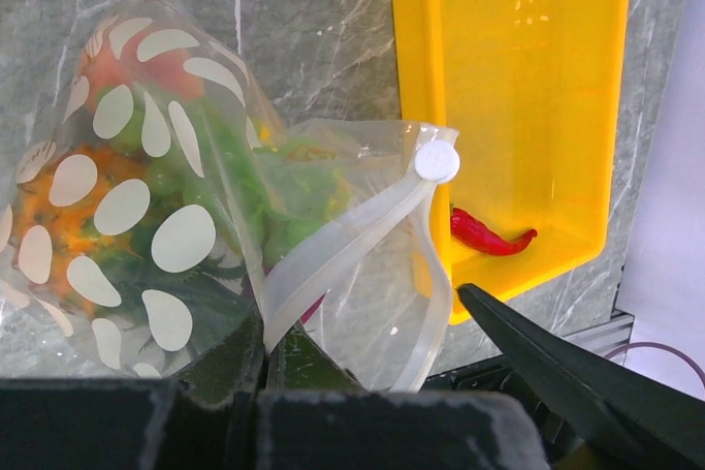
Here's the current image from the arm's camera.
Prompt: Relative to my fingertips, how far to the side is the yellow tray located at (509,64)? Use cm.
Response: right 22.6

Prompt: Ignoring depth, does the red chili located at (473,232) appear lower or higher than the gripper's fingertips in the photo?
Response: higher

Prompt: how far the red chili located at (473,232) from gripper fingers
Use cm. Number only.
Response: 37.4

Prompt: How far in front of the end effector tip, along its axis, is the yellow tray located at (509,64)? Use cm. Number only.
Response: 36.0

